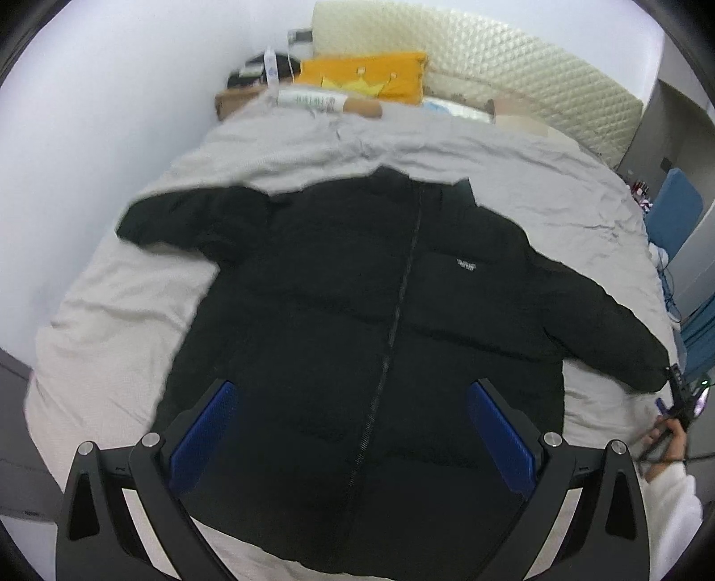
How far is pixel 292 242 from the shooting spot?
44.2 cm

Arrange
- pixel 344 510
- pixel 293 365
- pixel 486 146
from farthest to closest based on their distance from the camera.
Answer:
pixel 486 146 > pixel 293 365 > pixel 344 510

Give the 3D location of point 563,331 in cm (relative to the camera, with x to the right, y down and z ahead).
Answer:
(35.5, 5.4, 36.3)

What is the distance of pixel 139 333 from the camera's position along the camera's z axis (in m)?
0.386

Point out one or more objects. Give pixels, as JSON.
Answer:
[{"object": "white sleeve", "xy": [674, 500]}]

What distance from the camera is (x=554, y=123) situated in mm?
866

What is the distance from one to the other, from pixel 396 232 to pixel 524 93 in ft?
3.909

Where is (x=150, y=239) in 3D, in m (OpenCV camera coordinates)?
(-0.423, -0.126, 0.459)

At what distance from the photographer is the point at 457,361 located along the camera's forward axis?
34.4cm

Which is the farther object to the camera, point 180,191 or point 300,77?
point 300,77

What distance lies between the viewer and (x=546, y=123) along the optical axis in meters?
0.891

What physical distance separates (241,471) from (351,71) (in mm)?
1450

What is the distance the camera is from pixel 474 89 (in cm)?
94.3

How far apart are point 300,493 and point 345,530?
67 mm

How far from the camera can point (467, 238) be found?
0.457 metres

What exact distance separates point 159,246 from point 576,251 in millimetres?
969

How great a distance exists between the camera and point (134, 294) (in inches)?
16.39

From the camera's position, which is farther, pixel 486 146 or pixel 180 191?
pixel 486 146
